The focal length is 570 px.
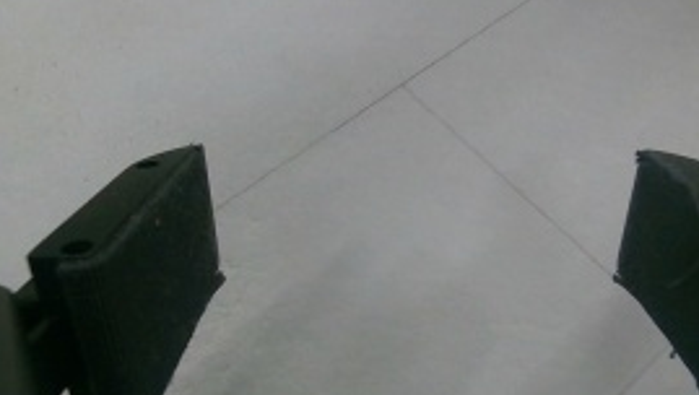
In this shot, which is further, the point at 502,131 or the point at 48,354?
the point at 502,131

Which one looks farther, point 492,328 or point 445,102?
point 445,102

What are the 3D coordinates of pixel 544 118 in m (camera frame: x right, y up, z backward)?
(0.052, 0.021, -0.149)

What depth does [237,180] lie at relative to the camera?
14.4 centimetres

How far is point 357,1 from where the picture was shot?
17.3 centimetres

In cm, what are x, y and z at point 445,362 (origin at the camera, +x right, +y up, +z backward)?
(2.1, -3.6, -11.9)

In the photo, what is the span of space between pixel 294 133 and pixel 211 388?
0.067 meters

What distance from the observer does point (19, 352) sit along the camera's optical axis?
0.064 m

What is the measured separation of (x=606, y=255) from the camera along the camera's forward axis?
0.128 metres

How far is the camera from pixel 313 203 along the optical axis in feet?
0.459

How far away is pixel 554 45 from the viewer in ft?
0.528

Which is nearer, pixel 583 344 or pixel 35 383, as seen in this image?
pixel 35 383

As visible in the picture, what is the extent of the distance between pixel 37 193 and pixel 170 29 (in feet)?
0.198

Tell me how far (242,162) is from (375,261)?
0.044m

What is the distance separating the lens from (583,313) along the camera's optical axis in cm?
12.2

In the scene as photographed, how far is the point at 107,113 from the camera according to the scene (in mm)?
157

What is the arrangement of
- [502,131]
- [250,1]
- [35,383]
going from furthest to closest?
[250,1]
[502,131]
[35,383]

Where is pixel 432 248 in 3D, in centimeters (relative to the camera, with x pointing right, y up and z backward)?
(2.0, -1.2, -13.2)

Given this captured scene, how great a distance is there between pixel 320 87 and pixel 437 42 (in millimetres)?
36

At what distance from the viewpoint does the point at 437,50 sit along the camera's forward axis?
162mm

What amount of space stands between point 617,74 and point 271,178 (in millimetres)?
99

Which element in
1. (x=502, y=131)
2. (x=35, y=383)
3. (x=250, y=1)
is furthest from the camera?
(x=250, y=1)

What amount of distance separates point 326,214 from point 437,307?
1.39 inches
